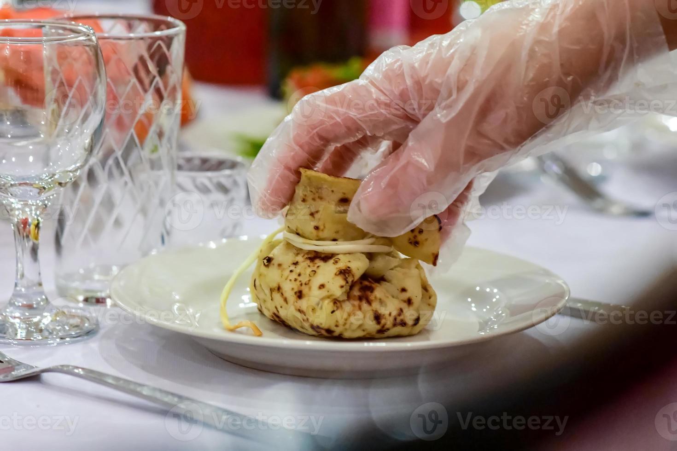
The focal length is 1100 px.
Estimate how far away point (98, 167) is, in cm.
52.4
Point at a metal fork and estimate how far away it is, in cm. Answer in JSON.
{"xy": [586, 188], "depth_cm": 70.7}
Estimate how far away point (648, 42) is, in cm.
44.2
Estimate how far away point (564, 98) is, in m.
0.443
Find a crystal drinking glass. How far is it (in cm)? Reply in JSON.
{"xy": [124, 157], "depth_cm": 52.7}
